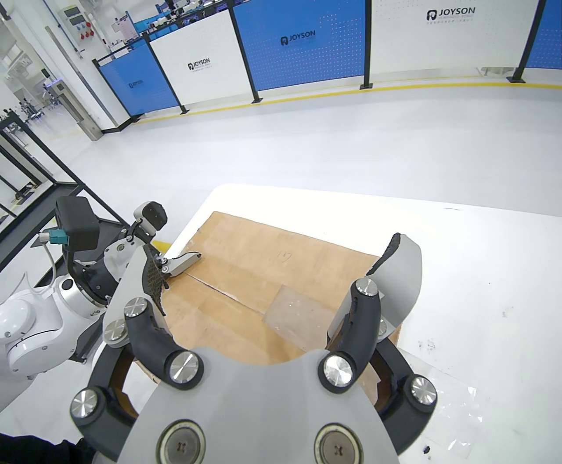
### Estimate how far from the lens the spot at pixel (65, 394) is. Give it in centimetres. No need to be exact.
Approx. 109 cm.

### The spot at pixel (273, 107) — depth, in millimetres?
Approx. 2622 mm.

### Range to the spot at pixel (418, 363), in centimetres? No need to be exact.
Approx. 29 cm.

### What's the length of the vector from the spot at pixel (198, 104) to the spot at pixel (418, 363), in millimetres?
Approx. 3888 mm.

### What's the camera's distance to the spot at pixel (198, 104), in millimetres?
Approx. 3276 mm.

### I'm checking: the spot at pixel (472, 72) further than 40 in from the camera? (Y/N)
Y.

